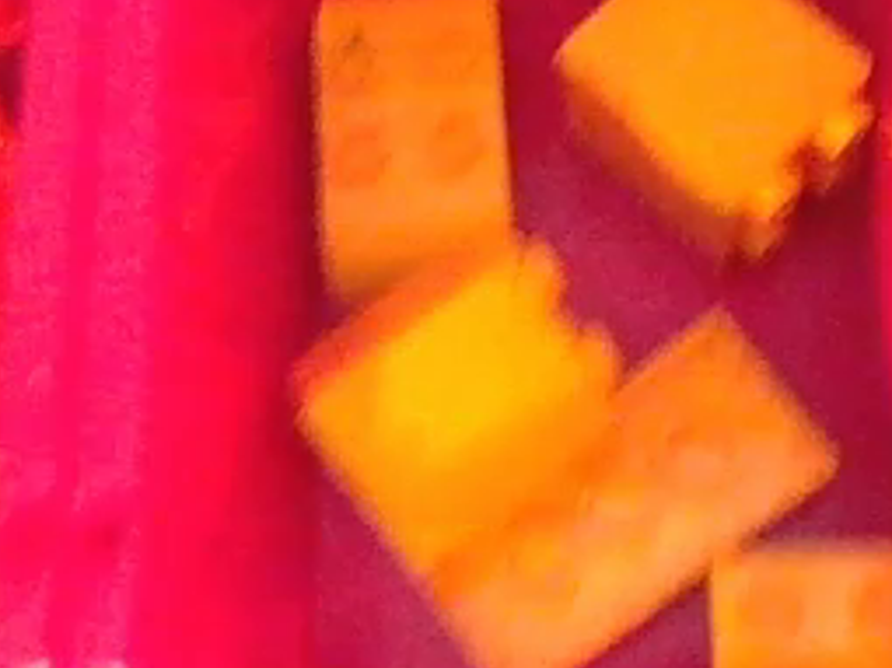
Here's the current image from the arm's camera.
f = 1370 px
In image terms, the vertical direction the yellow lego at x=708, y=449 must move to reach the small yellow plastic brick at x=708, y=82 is up.
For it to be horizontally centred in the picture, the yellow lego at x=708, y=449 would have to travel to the left.
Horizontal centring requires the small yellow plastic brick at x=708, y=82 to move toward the left.
